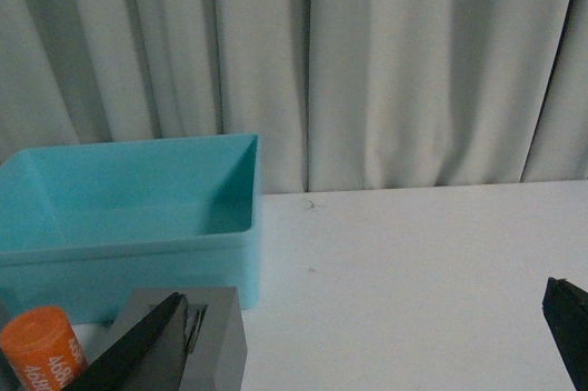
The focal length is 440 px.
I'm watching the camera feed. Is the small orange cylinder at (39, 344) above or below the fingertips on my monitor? Below.
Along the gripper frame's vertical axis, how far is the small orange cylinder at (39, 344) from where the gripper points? 18.7 centimeters down.
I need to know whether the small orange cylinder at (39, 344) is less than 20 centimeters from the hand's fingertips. No.
